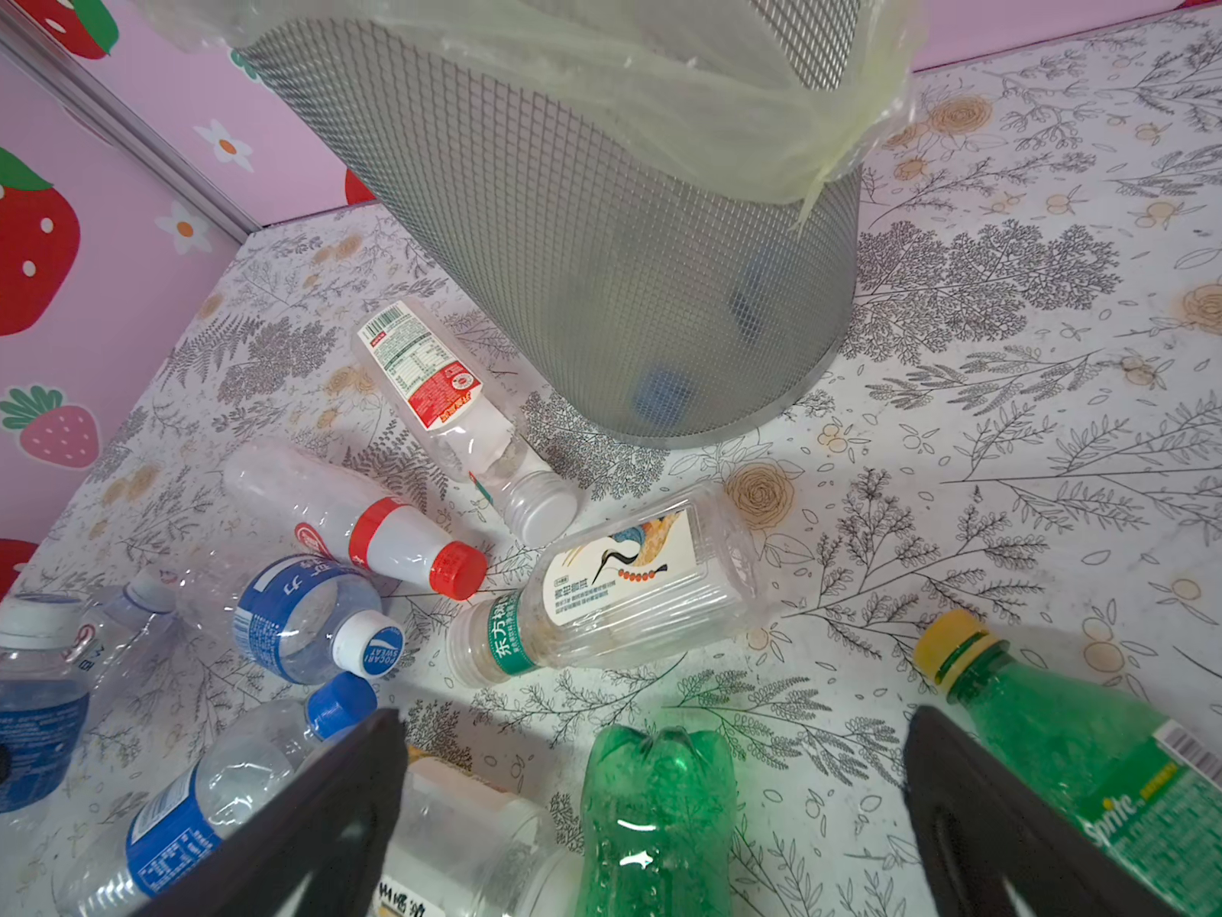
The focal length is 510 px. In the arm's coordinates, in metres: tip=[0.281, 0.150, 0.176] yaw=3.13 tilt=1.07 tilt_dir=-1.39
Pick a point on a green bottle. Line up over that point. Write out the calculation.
Green bottle: pixel (661, 781)
Going straight down, the gripper lands at: (774, 773)
Gap right in the picture ≈ -0.036 m
Gap up in the picture ≈ -0.003 m
Picture right, in the arm's axes = (cos(yaw), sin(yaw)) = (cos(3.13), sin(3.13)) = (-1.000, 0.012)
Picture up, in the arm's axes = (-sin(yaw), cos(yaw)) = (-0.012, -1.000)
Move = gap right × picture right + gap up × picture up = -0.036 × (-1.000, 0.012) + (-0.003) × (-0.012, -1.000) = (0.036, 0.003) m
Goal = tip + move = (0.281, 0.150) + (0.036, 0.003) = (0.317, 0.153) m
Distance to move = √(0.036² + 0.003²) = 0.036 m
Lined up to begin with (within 0.02 m)? 0.036 ≥ 0.02, so no
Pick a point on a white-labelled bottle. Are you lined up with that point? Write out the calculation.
White-labelled bottle: pixel (431, 380)
Going straight down, the gripper lands at: (774, 773)
Gap right in the picture ≈ -0.181 m
Gap up in the picture ≈ 0.203 m
Picture right, in the arm's axes = (cos(yaw), sin(yaw)) = (cos(3.13), sin(3.13)) = (-1.000, 0.012)
Picture up, in the arm's axes = (-sin(yaw), cos(yaw)) = (-0.012, -1.000)
Move = gap right × picture right + gap up × picture up = -0.181 × (-1.000, 0.012) + 0.203 × (-0.012, -1.000) = (0.179, -0.205) m
Goal = tip + move = (0.281, 0.150) + (0.179, -0.205) = (0.460, -0.055) m
Distance to move = √(0.179² + (-0.205)²) = 0.272 m
Lined up (within 0.02 m)? 0.272 ≥ 0.02, so no
